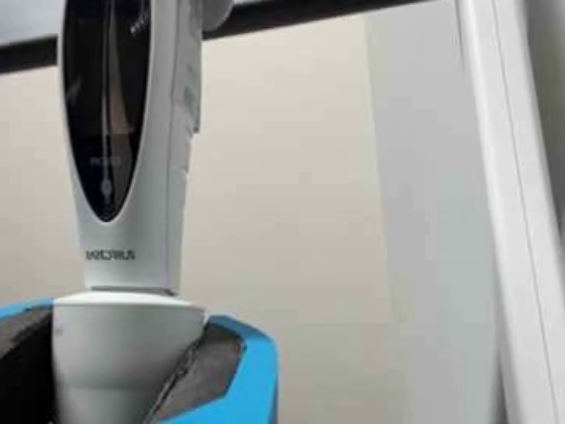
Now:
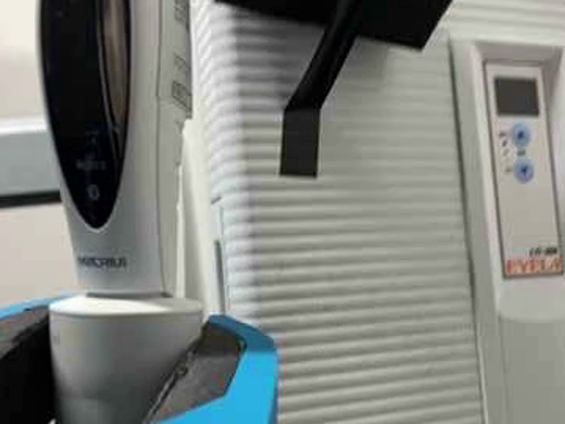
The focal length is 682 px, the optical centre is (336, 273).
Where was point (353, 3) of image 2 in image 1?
out of view
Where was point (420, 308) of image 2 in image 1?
out of view
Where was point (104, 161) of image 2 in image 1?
moved
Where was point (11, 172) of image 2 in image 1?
out of view
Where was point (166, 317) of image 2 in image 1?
moved
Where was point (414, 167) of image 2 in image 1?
out of view
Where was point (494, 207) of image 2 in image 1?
out of view
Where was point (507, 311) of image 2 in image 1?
out of view
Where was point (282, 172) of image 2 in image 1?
out of view
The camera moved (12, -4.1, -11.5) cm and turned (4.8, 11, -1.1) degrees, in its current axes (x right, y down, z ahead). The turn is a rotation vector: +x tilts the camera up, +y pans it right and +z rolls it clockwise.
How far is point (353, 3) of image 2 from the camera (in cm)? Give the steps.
Same point in image 1: out of view, so can't triangulate
Estimated depth: about 29.1 cm
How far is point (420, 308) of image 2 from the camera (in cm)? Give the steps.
Same point in image 1: out of view, so can't triangulate
Estimated depth: about 34.8 cm
